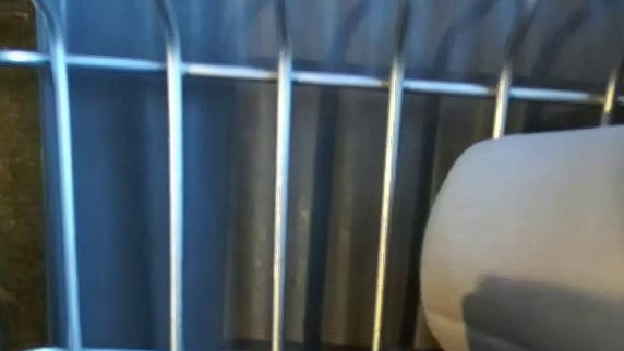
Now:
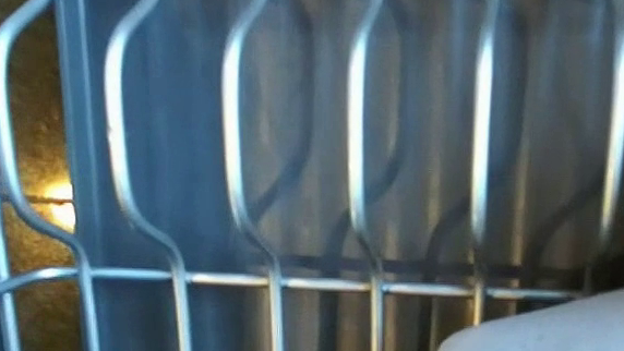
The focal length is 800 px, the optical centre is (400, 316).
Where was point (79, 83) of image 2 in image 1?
out of view
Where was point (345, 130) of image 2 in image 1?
out of view
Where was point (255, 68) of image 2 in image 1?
out of view
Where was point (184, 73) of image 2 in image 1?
out of view
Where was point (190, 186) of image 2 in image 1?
out of view
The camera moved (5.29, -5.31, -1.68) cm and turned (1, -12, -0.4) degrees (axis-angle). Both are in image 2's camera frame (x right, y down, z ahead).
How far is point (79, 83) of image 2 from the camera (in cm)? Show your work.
Same point in image 1: out of view, so can't triangulate
Depth ~ 24.8 cm
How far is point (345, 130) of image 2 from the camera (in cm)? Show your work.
Same point in image 1: out of view, so can't triangulate
Depth ~ 24.0 cm
